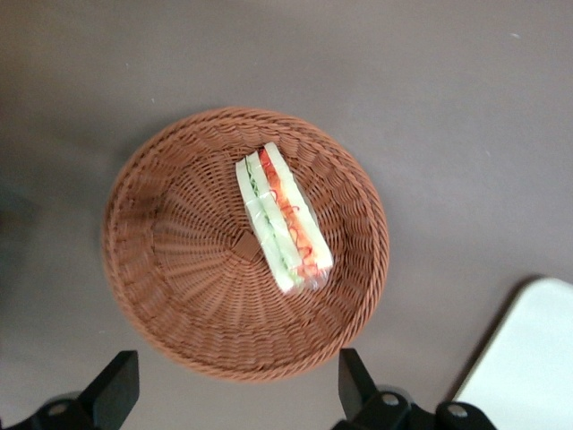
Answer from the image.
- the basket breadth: 28.9 cm.
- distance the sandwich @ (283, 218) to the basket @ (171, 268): 16.5 cm.
